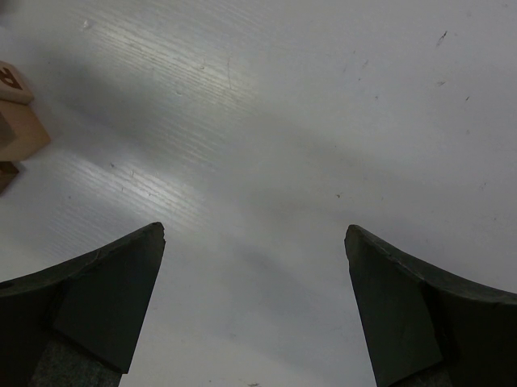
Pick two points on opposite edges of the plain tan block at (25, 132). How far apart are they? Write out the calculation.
Physical size ~ 3.7 cm
Opposite edges: (25, 106), (25, 159)
Apparent size = 159 - 106 = 53 px
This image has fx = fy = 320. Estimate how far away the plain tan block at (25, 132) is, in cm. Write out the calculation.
Distance from the camera = focal length * physical size / apparent size = 320 * 3.7 / 53 = 22.3 cm
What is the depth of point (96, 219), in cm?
23.5
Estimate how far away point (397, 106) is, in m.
0.210
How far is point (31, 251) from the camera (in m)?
0.242
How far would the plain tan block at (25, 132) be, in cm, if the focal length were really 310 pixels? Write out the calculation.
Distance from the camera = focal length * physical size / apparent size = 310 * 3.7 / 53 = 21.6 cm
